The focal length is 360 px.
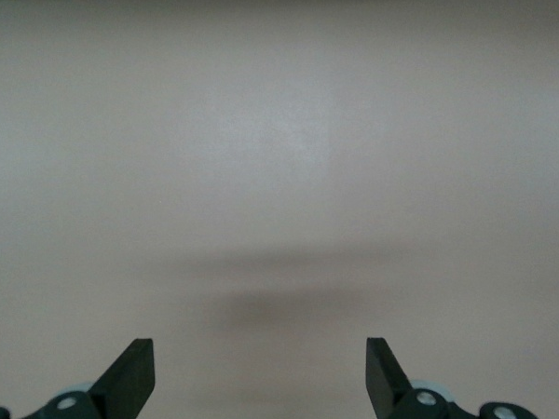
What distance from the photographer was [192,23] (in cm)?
55.4

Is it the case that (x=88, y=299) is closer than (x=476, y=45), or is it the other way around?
(x=476, y=45)

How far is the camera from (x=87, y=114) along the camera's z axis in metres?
0.57

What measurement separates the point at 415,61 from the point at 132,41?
439 millimetres

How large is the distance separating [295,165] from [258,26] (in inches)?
8.69

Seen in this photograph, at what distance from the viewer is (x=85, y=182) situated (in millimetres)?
576

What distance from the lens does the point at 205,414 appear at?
23.73 inches

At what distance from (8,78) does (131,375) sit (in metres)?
0.63

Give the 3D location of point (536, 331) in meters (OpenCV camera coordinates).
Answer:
(0.423, 0.202, 0.585)

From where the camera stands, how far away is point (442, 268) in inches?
22.79

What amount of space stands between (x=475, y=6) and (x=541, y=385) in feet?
2.04

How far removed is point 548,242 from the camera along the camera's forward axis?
573 millimetres

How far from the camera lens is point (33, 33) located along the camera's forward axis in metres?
0.56

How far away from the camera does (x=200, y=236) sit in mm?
581

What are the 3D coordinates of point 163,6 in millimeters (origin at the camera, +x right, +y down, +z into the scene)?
(-179, -313, 553)

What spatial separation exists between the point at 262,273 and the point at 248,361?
0.495ft

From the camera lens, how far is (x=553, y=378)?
1.936ft

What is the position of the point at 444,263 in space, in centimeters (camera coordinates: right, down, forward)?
(26.7, 8.8, 57.8)

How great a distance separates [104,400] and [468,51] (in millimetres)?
638
